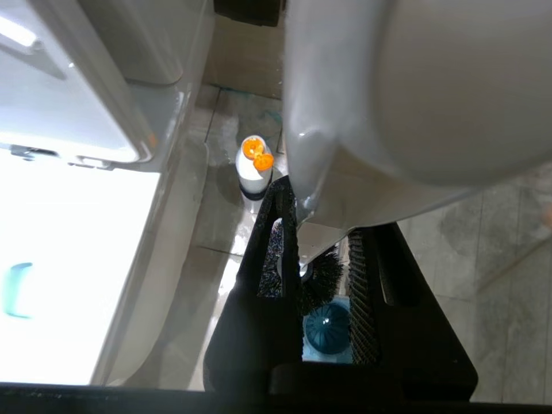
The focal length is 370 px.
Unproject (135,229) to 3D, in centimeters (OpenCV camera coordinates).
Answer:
(-14.0, 2.3, 37.3)

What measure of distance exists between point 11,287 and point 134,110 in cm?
40.5

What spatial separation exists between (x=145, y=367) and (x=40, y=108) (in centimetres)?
58.2

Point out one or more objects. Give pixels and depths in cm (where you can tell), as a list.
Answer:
- wide white handle (432, 104)
- orange cap (265, 162): 54.8 cm
- bristles (318, 279)

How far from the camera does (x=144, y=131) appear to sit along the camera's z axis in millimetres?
328

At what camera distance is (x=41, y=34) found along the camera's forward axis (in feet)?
0.69

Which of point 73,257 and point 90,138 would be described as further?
point 73,257

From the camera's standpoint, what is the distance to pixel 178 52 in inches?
13.91

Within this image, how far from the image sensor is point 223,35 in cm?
72.8

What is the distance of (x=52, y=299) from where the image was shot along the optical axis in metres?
0.36

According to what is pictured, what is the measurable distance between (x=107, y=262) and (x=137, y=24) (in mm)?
221

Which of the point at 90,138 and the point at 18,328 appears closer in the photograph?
the point at 90,138

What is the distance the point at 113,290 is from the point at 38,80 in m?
0.20

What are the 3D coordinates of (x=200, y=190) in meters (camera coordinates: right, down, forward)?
(-0.160, -0.036, 0.798)

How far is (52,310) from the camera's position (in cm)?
35.6

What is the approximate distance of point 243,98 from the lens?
87.1cm

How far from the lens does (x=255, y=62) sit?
78.3cm

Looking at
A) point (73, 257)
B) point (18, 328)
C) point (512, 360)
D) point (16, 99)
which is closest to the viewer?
point (16, 99)
